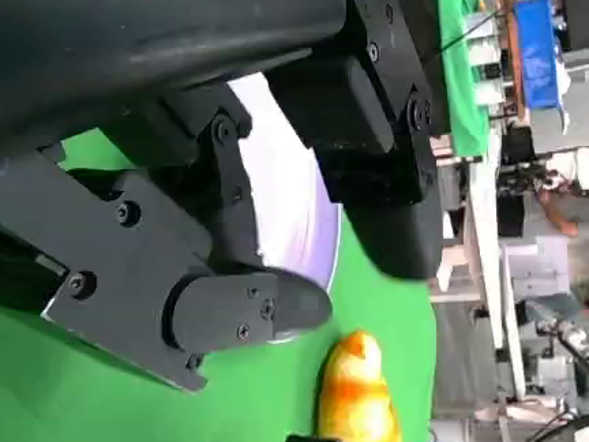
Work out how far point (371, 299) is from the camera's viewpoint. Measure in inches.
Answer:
Approximately 21.1 inches.
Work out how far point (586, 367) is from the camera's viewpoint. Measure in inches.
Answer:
Approximately 82.4 inches.
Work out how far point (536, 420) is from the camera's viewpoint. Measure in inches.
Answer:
Approximately 94.1 inches.
